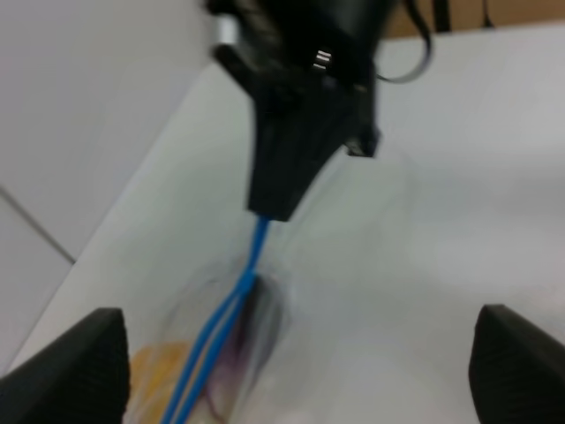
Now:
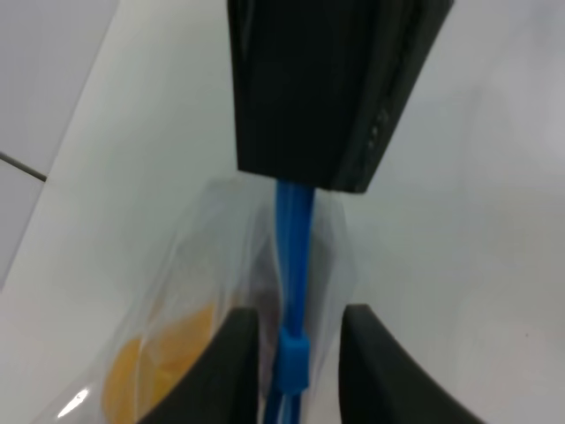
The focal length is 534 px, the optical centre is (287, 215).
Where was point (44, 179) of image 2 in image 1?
[74, 262]
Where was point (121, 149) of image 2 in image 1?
[136, 241]
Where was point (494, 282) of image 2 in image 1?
[380, 320]
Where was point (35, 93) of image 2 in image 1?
[79, 199]
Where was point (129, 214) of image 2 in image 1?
[138, 285]
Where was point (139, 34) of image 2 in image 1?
[157, 167]
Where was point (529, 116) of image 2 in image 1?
[403, 226]
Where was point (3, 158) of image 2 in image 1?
[48, 242]
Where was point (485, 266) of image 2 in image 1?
[375, 311]
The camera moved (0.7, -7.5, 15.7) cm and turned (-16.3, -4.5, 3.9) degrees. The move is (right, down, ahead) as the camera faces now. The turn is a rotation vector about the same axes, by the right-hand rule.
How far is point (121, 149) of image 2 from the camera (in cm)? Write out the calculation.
In image 1: (136, 241)
Lens distortion: small
With the camera's turn undone = (136, 241) rotated by (16.3, 4.5, -3.9) degrees = (174, 97)
Parallax in x = 174 - 121 = 53 px
Pixels from centre = 174 - 287 = -113 px
Depth = (focal length · move right - pixels from centre · move ahead) / parallax = (534 · 0.7 - (-113) · 15.7) / 53 = (373.8 - (-1774.1)) / 53 = 2147.9 / 53 = 40.5 cm
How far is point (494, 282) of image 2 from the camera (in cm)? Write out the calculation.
In image 1: (380, 320)
Lens distortion: small
With the camera's turn undone = (380, 320) rotated by (16.3, 4.5, -3.9) degrees = (424, 159)
Parallax in y = 159 - 282 = -123 px
Pixels from centre = 159 - 215 = -56 px
Depth = (focal length · move down - pixels from centre · move ahead) / parallax = (534 · (-7.5) - (-56) · 15.7) / (-123) = (-4005 - (-879.2)) / (-123) = -3125.8 / (-123) = 25.4 cm
